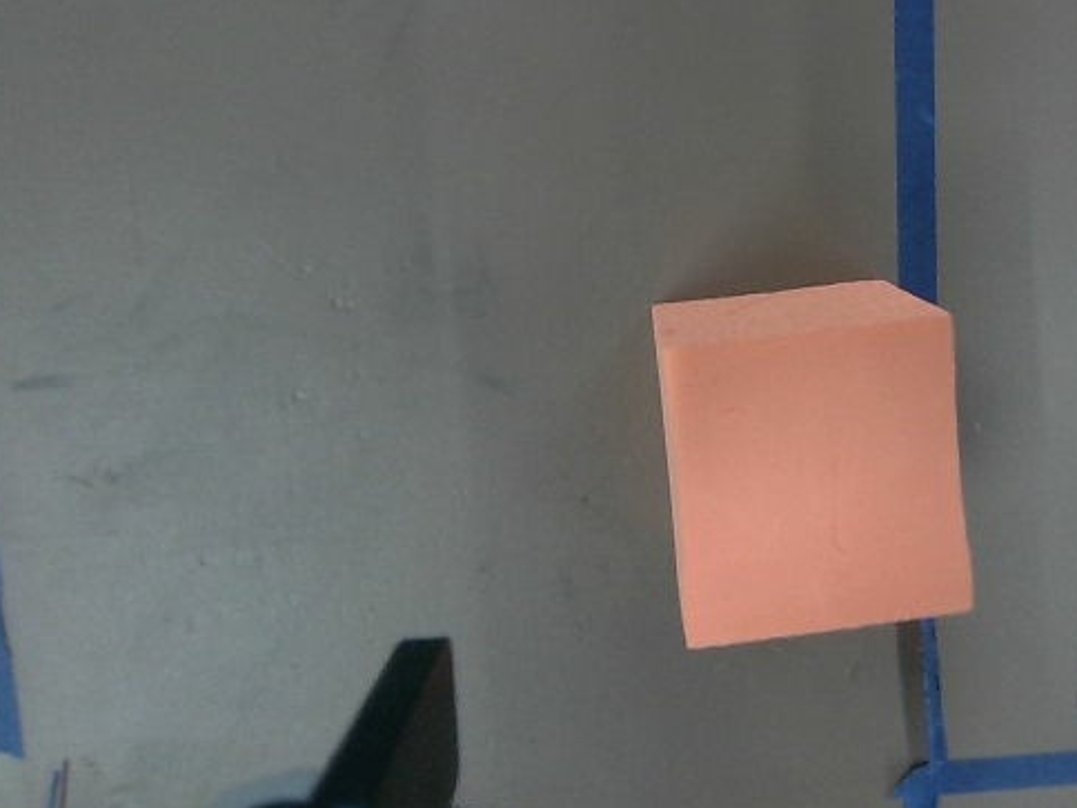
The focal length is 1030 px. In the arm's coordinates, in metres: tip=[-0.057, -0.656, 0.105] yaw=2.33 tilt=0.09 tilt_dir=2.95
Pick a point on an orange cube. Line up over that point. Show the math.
Orange cube: pixel (806, 397)
Where the gripper would land: (732, 565)
Offset right in the picture ≈ 0.015 m
Offset up in the picture ≈ 0.033 m
Picture right, in the arm's axes = (cos(yaw), sin(yaw)) = (cos(2.33), sin(2.33)) = (-0.688, 0.725)
Picture up, in the arm's axes = (-sin(yaw), cos(yaw)) = (-0.725, -0.688)
Move = offset right × picture right + offset up × picture up = 0.015 × (-0.688, 0.725) + 0.033 × (-0.725, -0.688) = (-0.034, -0.012) m
New position = tip + move = (-0.057, -0.656) + (-0.034, -0.012) = (-0.091, -0.668) m
Length of the move = √((-0.034)² + (-0.012)²) = 0.036 m
Lined up before moving (within 0.02 m)? 0.036 ≥ 0.02, so no
